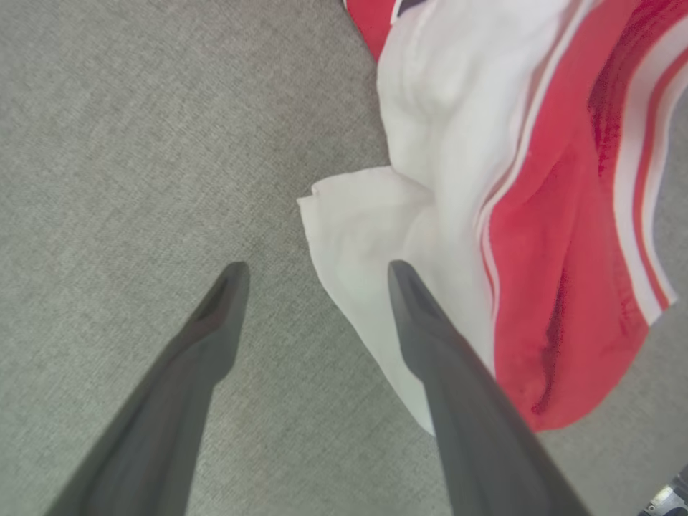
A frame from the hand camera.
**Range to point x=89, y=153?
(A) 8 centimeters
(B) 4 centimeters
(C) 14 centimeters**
C

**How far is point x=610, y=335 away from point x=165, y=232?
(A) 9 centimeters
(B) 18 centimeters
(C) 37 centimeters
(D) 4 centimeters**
B

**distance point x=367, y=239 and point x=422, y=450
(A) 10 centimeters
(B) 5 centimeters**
A

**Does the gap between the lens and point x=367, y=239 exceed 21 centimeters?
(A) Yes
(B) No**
B

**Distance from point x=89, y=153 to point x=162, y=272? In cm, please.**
6 centimeters

